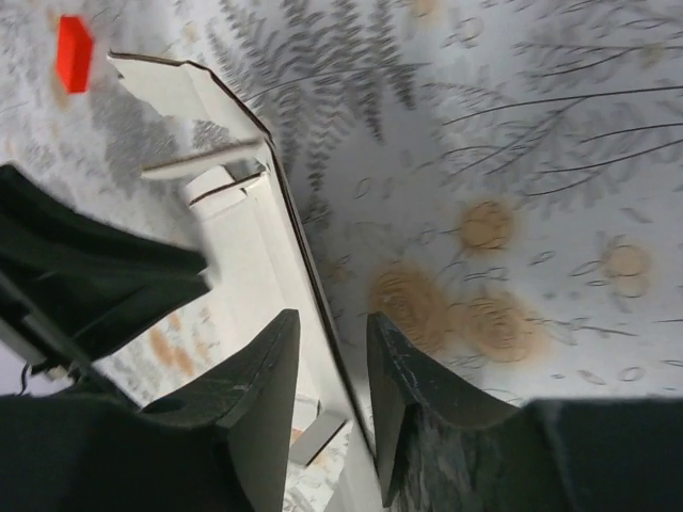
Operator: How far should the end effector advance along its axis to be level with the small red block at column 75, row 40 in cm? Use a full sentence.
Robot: The gripper's remaining advance to be level with the small red block at column 75, row 40 is 23.6 centimeters.
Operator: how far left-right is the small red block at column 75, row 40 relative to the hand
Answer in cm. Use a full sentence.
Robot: The side-to-side move that centers the gripper on the small red block at column 75, row 40 is 17.8 centimeters left.
